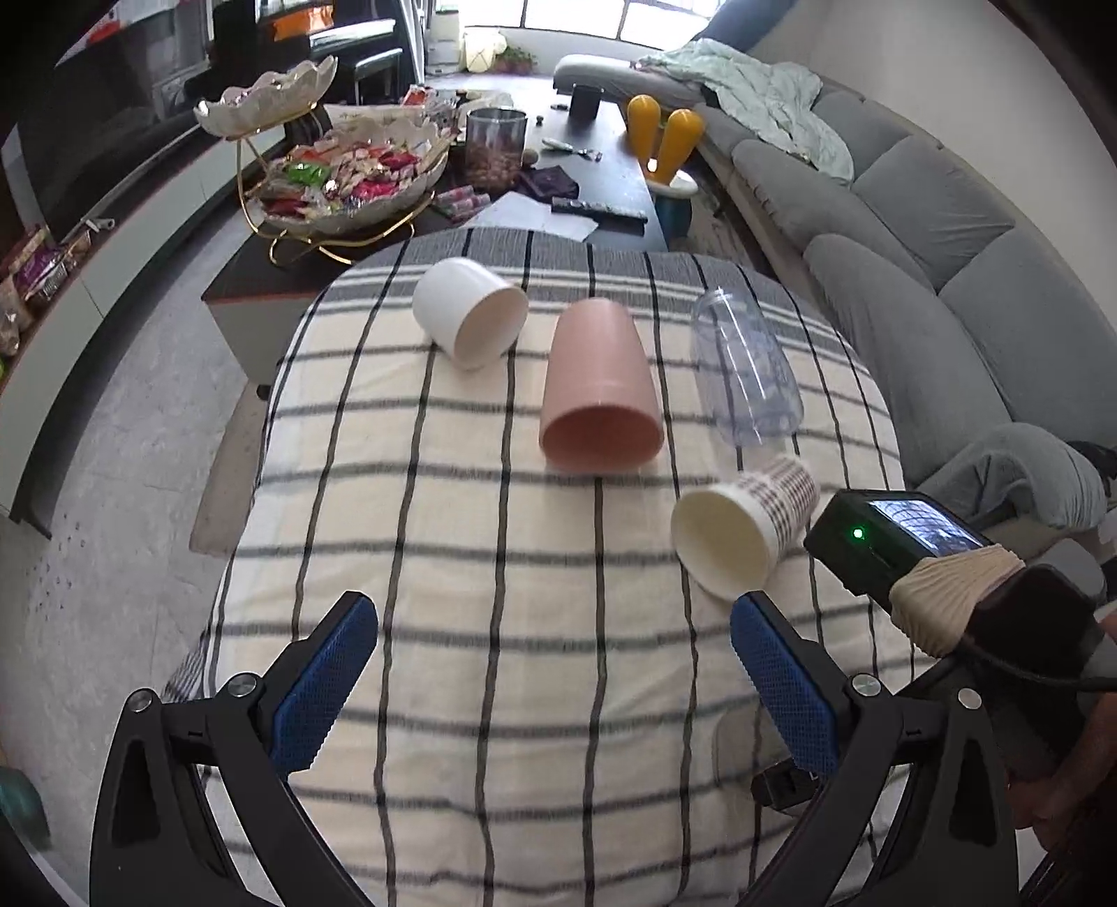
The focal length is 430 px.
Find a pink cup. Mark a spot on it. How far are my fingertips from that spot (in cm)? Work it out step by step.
Where the fingertips would meet: pixel (552, 585), depth ≈ 13.1 cm
Pink cup: pixel (602, 417), depth ≈ 27.2 cm
Forward = object depth − fingertip depth = 27.2 − 13.1 = 14.1 cm
Right of the fingertips ≈ 3.2 cm
Down from the fingertips ≈ -7.0 cm
Total distance = √(forward² + right² + down²) = √(14.1² + 3.2² + (-7.0)²) = 16.1 cm
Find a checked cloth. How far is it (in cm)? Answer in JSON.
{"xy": [521, 744], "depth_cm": 20.3}
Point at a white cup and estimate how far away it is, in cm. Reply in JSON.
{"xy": [467, 310], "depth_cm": 25.8}
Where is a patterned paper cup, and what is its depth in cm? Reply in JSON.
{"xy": [731, 530], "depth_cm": 22.7}
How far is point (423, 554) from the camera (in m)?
0.246
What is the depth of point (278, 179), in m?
0.401
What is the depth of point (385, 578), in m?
0.235
